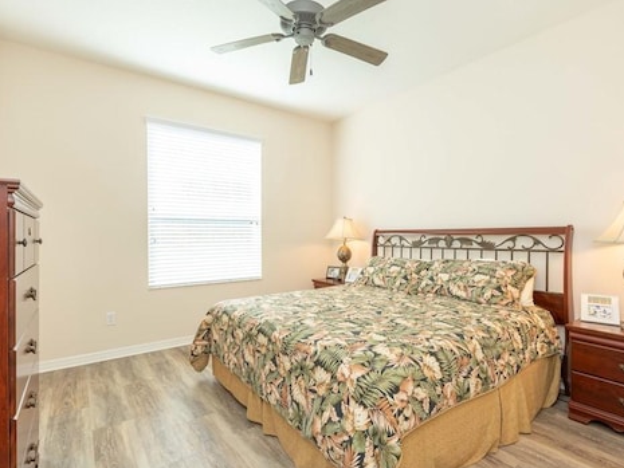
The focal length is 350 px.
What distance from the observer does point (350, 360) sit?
4.95 feet

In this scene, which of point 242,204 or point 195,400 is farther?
point 242,204

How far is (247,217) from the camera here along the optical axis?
429 centimetres

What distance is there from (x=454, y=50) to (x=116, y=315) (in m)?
3.90

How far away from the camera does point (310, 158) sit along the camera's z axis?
4802 mm

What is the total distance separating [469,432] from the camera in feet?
5.74

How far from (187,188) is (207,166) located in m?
0.34

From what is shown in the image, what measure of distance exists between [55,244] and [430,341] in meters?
3.21

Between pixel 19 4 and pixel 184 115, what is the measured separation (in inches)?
57.9

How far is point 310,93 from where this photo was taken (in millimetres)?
3957

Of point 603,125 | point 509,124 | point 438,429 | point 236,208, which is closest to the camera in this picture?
point 438,429

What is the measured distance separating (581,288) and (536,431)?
111 centimetres

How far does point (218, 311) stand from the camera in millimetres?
2671

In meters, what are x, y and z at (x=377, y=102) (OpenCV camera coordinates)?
(0.78, -1.55, 4.22)

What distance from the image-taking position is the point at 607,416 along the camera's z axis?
2042 mm

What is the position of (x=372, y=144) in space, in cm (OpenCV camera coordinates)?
(74, -109, 434)

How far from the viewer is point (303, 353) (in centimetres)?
172

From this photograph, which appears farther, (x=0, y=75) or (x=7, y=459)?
(x=0, y=75)

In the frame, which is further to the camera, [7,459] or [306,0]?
[306,0]

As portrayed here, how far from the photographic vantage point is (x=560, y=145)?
8.75 ft

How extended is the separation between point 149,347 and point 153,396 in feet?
3.63

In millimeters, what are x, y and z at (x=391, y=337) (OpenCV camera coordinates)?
(396, 517, 1741)

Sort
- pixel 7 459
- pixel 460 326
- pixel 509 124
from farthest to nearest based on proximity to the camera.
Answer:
1. pixel 509 124
2. pixel 460 326
3. pixel 7 459
